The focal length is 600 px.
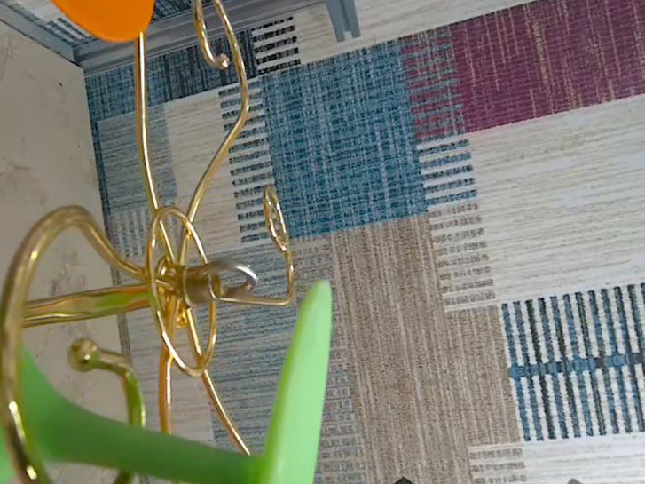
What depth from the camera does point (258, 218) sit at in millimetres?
824

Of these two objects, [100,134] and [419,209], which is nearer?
[419,209]

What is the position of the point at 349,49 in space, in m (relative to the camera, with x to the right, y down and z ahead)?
(0.029, -0.238, 0.809)

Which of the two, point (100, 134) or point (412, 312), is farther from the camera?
point (100, 134)

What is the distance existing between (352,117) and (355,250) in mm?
164

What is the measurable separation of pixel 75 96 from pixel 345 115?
1.194 ft

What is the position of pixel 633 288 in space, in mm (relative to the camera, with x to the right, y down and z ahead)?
(354, 51, 745)

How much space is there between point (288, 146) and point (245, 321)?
0.232 metres

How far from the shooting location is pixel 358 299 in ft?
2.616

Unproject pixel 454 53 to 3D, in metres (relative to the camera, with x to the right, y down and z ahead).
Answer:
(0.160, -0.221, 0.788)

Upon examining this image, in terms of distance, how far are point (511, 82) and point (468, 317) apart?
0.907ft

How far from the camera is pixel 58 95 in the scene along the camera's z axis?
73.5 centimetres

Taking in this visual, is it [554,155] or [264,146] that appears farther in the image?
[264,146]

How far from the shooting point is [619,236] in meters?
0.750

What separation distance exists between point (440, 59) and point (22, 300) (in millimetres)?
759

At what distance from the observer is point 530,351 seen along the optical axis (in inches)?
29.97

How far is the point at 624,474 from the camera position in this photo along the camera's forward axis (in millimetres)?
743

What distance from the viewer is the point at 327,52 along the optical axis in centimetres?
81.3

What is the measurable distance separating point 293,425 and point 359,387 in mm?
717

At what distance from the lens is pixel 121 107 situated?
2.809 ft

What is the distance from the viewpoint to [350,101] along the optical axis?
806mm
